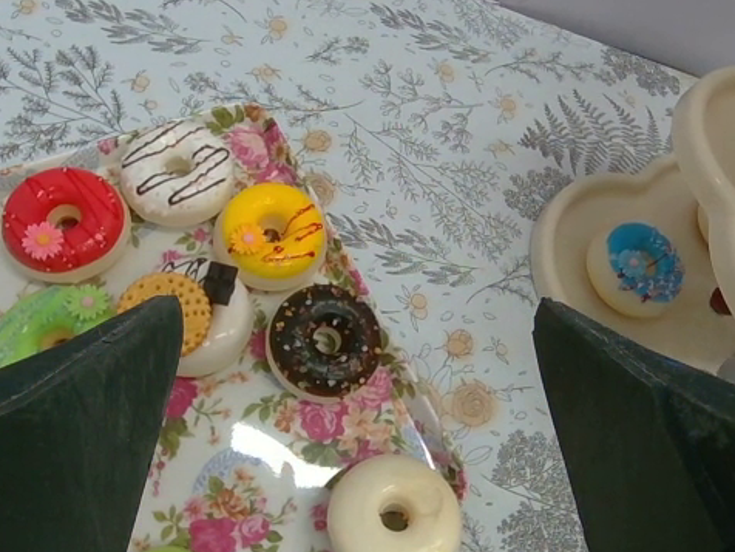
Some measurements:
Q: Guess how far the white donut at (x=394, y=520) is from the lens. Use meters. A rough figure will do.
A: 0.31 meters
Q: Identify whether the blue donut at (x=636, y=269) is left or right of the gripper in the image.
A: Right
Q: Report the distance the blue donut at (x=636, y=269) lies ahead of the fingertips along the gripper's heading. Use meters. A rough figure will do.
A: 0.17 meters
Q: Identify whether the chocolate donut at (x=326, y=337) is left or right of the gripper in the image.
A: Left
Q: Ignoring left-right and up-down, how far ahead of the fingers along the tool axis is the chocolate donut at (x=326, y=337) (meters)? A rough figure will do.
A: 0.10 meters
